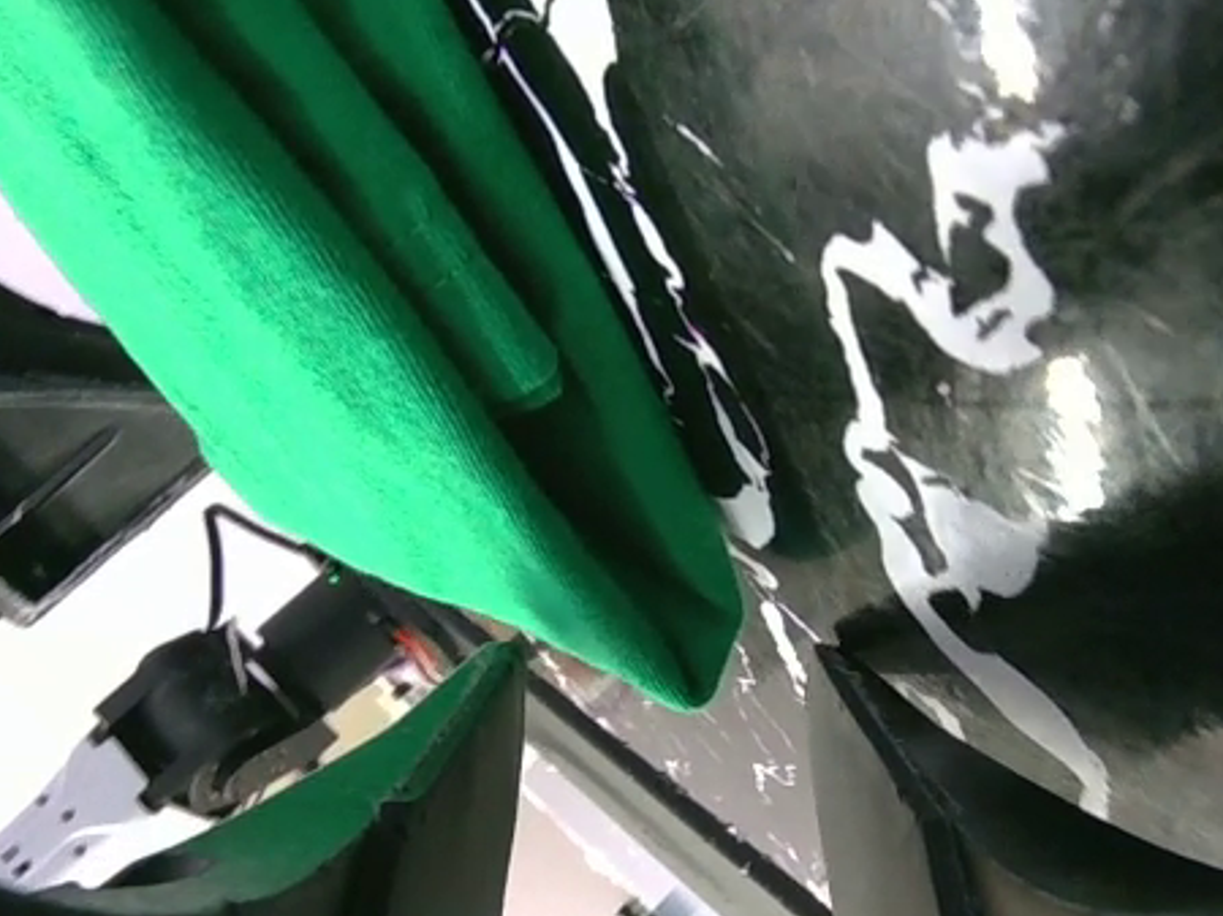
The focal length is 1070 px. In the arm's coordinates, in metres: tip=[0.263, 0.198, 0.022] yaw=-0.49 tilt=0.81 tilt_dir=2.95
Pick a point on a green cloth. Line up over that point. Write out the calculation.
Green cloth: at (205, 63)
Where the gripper would land: (691, 635)
Offset right in the picture ≈ -0.046 m
Offset up in the picture ≈ 0.078 m
Picture right, in the arm's axes = (cos(yaw), sin(yaw)) = (cos(-0.49), sin(-0.49)) = (0.882, -0.471)
Picture up, in the arm's axes = (-sin(yaw), cos(yaw)) = (0.471, 0.882)
Move = offset right × picture right + offset up × picture up = -0.046 × (0.882, -0.471) + 0.078 × (0.471, 0.882) = (-0.004, 0.090) m
New position = tip + move = (0.263, 0.198) + (-0.004, 0.090) = (0.259, 0.288) m
Length of the move = √((-0.004)² + 0.090²) = 0.090 m
Lined up before the move (within 0.02 m)? 0.090 ≥ 0.02, so no
